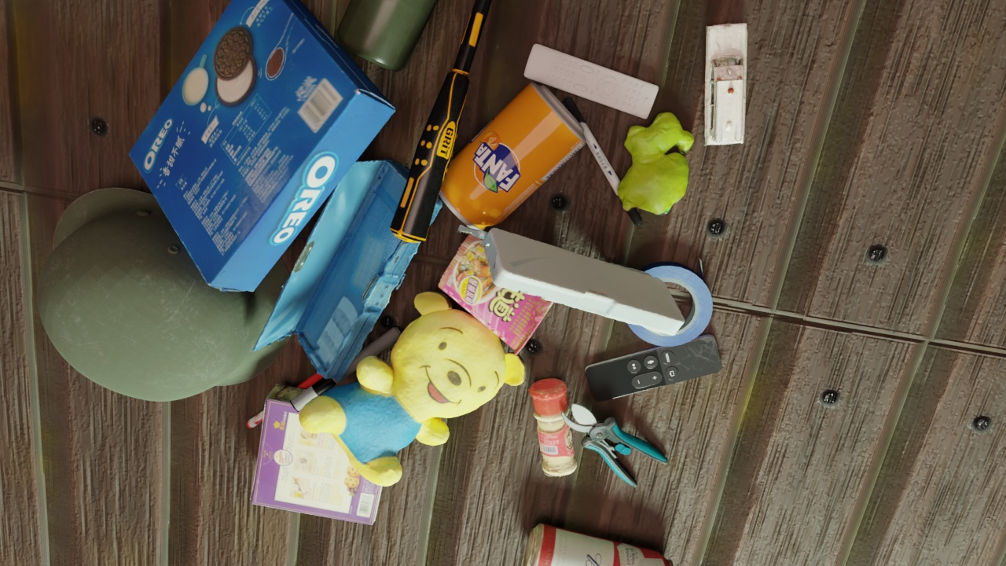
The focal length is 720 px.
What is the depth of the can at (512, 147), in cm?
70.8
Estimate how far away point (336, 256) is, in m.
0.686
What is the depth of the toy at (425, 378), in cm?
77.0
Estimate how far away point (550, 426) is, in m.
0.792
